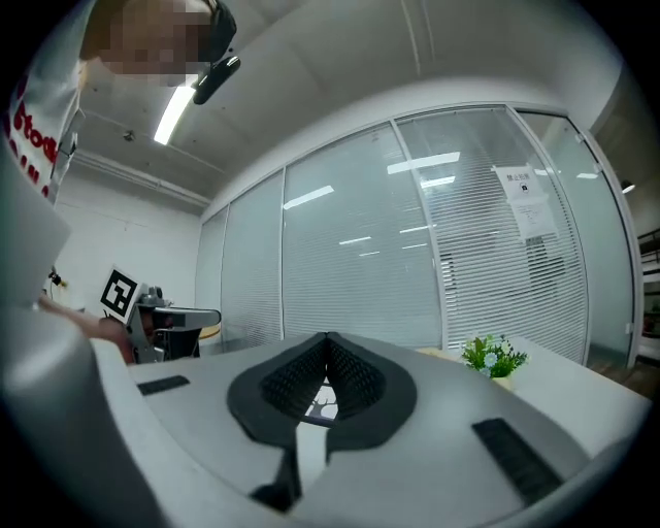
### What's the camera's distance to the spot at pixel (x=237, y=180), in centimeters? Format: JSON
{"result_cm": 192.5}

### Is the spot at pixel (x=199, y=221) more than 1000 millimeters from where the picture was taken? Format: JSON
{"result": true}

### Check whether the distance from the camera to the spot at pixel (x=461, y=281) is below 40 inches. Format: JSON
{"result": true}

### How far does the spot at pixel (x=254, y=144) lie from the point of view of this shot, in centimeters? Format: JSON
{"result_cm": 194.2}

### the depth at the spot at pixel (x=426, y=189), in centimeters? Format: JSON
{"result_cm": 79.9}

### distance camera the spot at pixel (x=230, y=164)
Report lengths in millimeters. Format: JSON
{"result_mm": 2240}

